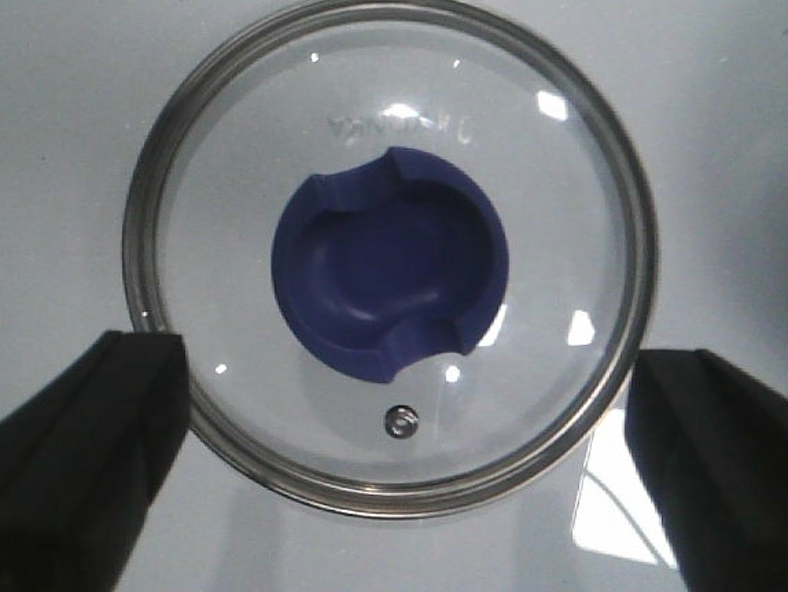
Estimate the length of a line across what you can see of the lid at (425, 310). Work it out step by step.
Actual size ≈ 18.0 cm
Opposite edges: (260, 22), (524, 481)
Size in pixels = √((524 - 260)² + (481 - 22)²) = 530 px
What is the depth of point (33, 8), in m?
0.23
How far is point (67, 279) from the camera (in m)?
0.23
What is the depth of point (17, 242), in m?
0.23
